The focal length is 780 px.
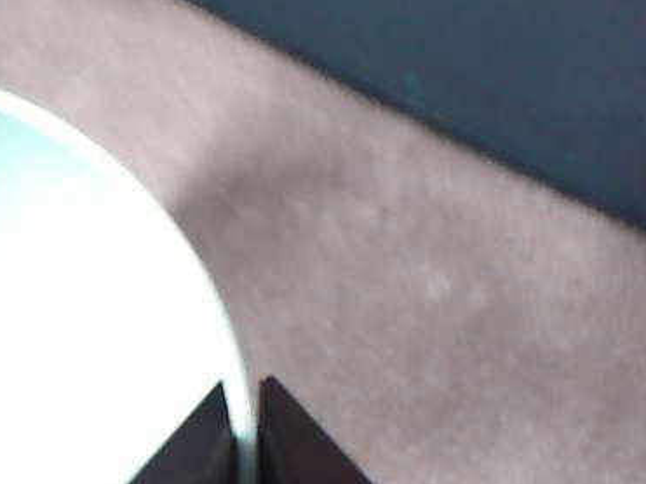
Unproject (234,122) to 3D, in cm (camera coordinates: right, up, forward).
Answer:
(-2.7, 3.7, 24.0)

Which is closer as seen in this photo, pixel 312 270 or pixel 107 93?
pixel 312 270

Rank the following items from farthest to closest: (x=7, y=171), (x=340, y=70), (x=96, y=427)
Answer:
1. (x=340, y=70)
2. (x=96, y=427)
3. (x=7, y=171)

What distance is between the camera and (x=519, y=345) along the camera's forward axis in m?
0.22

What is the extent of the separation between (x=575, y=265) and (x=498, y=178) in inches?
1.22

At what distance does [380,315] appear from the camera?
0.22 meters

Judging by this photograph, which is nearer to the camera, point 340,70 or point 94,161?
point 94,161

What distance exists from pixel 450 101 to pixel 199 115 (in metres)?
0.08

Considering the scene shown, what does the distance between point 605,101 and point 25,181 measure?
15.8cm

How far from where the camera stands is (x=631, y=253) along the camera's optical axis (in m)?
0.22

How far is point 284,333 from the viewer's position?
22.4 cm

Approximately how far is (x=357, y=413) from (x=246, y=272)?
5.1 cm

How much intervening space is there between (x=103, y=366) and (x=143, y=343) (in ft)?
0.04

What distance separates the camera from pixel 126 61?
0.821ft

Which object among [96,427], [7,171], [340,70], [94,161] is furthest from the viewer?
[340,70]

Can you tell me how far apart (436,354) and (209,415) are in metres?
0.12

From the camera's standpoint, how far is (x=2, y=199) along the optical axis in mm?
144

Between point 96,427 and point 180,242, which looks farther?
point 96,427

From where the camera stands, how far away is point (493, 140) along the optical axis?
223 mm

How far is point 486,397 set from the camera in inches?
8.44

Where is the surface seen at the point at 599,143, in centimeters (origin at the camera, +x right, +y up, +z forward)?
(7.4, 2.7, 22.1)

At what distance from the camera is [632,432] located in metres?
0.21

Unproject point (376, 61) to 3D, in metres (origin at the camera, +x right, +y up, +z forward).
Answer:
(0.016, 0.054, 0.234)
